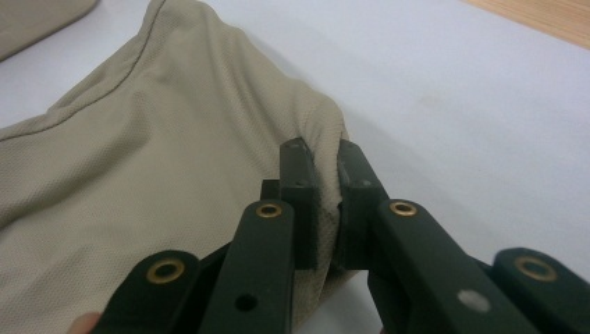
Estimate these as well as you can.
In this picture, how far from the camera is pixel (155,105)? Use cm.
17

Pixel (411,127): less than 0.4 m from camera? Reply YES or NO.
YES

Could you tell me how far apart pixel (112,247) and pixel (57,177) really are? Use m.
0.05

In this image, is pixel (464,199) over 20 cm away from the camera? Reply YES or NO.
NO

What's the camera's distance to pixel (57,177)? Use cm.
15

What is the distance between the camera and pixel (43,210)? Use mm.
147

